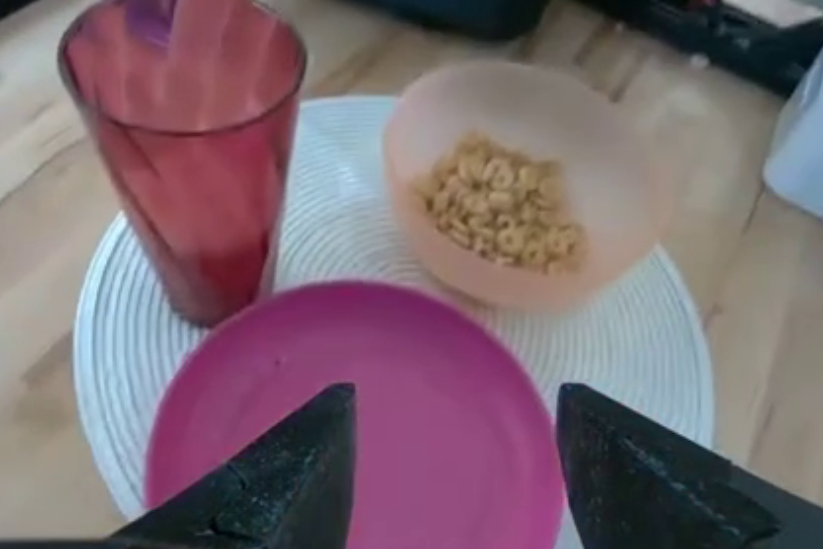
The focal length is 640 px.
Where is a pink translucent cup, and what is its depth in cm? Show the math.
Pixel: (182, 58)
Endpoints: (114, 183), (299, 96)
Apparent span = √((299 − 114)² + (183 − 96)²) = 204 px
True span ≈ 8.1 cm
Distance from the camera = focal length × true span ÷ apparent span = 640 × 8.1 ÷ 204 = 25.4 cm
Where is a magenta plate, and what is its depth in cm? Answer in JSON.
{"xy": [458, 476], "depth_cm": 32.4}
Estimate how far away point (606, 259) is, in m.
0.385
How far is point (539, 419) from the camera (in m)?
0.327
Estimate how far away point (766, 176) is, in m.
0.489
